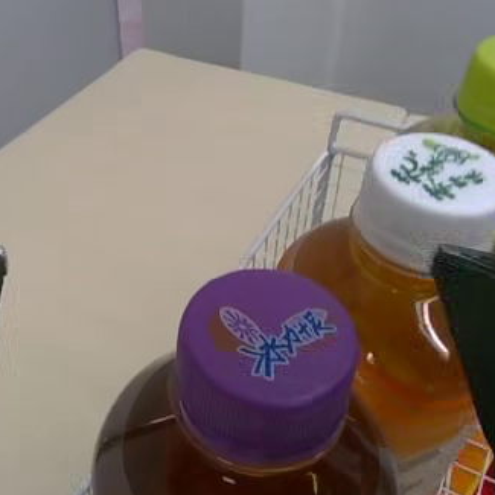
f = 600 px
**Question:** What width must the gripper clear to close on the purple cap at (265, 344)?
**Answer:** 2.8 cm

